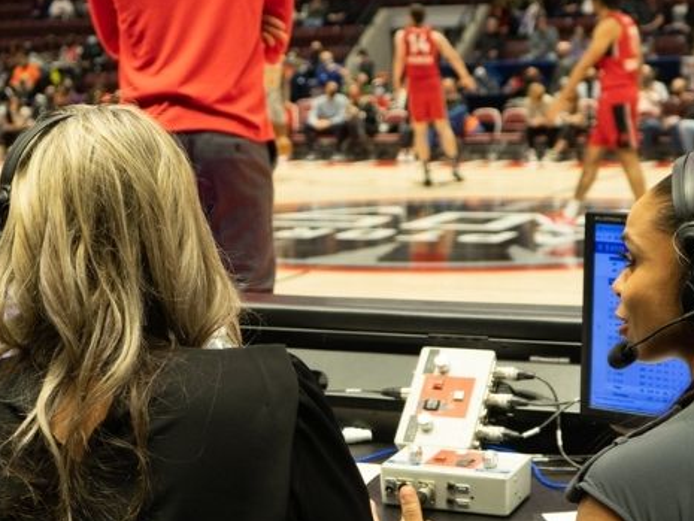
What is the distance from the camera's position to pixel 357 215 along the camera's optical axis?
28.1ft

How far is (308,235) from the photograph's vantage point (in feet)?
24.9

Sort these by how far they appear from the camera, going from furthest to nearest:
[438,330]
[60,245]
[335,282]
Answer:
[335,282], [438,330], [60,245]

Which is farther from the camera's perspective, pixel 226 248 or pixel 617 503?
pixel 226 248

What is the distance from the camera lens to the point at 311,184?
11.1m

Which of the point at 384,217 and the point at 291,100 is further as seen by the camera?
the point at 291,100

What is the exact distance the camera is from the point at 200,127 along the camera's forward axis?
10.7 ft

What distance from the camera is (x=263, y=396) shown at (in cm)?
141

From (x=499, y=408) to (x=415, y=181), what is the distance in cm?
873

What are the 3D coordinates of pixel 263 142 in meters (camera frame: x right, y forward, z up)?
(-0.21, 3.42, 0.30)

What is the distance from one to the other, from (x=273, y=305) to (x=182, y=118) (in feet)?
1.82

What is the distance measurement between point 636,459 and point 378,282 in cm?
448

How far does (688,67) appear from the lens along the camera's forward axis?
14085 mm

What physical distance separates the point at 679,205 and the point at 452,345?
5.25ft

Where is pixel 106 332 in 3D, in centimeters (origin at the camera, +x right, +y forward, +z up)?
(-26, 143, -8)

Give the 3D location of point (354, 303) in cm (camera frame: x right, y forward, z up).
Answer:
(2, 352, -11)

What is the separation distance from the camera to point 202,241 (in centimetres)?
156

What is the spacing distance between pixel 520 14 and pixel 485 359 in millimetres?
14803

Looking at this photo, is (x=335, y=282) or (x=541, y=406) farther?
(x=335, y=282)

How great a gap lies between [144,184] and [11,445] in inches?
12.6

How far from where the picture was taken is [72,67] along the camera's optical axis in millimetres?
17418

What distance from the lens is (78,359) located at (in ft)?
4.67

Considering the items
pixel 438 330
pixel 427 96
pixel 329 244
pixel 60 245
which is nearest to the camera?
pixel 60 245
